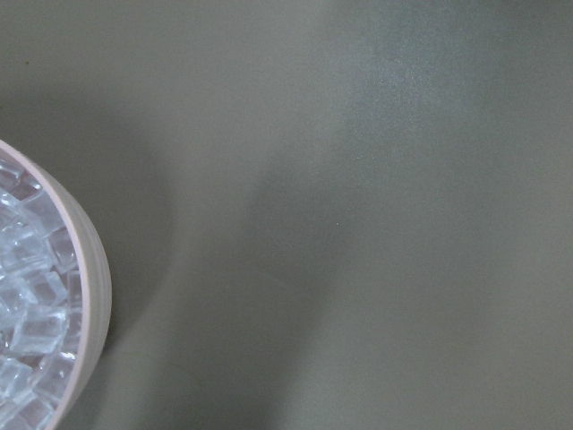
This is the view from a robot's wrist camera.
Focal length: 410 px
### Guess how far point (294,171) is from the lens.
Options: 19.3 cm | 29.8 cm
29.8 cm

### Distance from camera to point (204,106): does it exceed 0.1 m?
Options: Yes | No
Yes

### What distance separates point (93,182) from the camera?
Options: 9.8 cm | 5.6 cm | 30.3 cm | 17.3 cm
30.3 cm

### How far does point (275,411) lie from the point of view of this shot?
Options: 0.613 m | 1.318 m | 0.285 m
0.285 m

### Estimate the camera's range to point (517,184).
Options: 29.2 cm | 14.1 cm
29.2 cm

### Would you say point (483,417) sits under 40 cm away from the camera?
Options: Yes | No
Yes

